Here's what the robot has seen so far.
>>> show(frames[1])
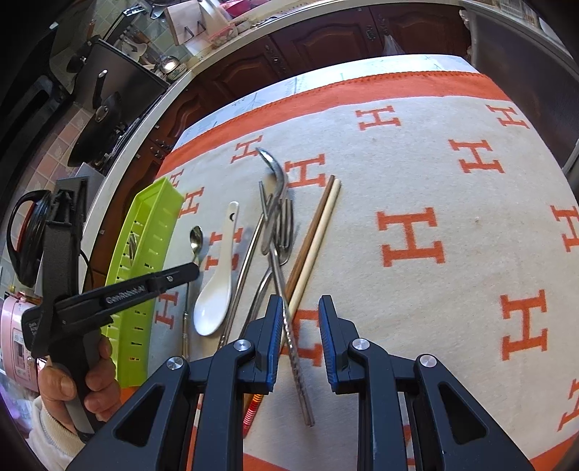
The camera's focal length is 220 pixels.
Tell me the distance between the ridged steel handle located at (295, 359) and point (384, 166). 17.5 cm
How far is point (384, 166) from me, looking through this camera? 17.9 cm
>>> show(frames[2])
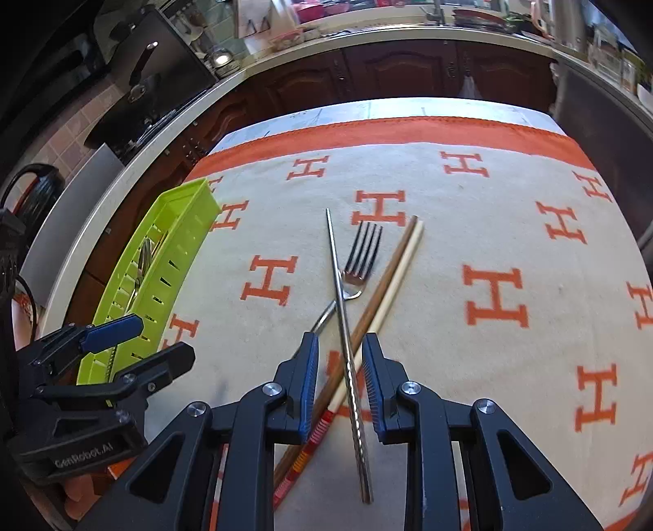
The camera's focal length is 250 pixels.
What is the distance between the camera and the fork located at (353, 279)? 18.0 cm
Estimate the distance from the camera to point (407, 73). 58.2 cm
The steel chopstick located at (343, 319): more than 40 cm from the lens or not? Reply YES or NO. NO
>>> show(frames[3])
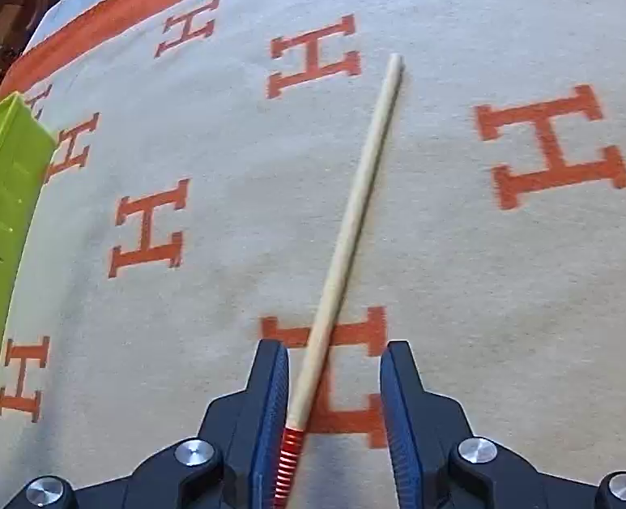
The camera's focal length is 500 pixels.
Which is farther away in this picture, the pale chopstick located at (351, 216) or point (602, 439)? the pale chopstick located at (351, 216)
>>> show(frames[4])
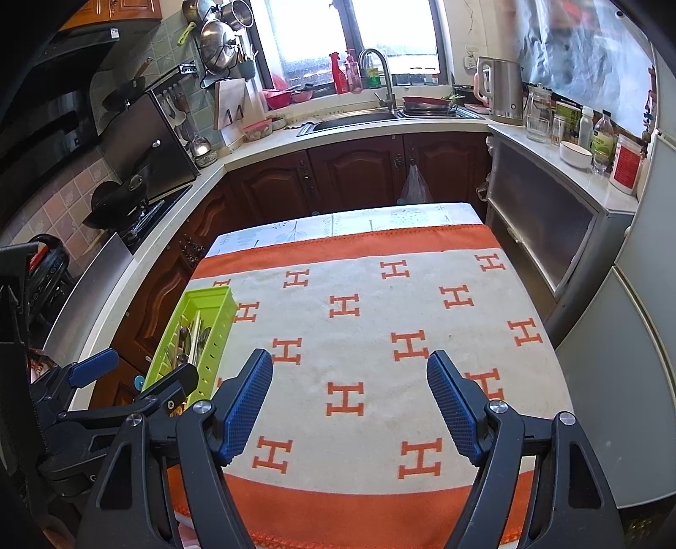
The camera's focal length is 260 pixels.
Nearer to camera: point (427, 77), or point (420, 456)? point (420, 456)
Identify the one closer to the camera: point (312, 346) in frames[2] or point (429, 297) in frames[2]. point (312, 346) in frames[2]
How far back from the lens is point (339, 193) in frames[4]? 101.2 cm
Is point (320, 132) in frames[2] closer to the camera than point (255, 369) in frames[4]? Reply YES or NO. NO
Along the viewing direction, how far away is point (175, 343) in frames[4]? 38.0 cm
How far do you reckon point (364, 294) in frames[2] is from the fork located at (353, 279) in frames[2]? 1.4 cm
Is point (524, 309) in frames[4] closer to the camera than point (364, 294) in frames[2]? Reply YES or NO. NO
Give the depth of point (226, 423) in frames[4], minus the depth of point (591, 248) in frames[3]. -6.4 cm
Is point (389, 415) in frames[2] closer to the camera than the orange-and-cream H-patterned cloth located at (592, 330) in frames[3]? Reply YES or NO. YES
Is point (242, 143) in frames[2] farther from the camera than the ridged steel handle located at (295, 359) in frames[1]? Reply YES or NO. YES
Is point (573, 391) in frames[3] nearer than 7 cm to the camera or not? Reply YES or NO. NO
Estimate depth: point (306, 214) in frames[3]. 18.6 cm
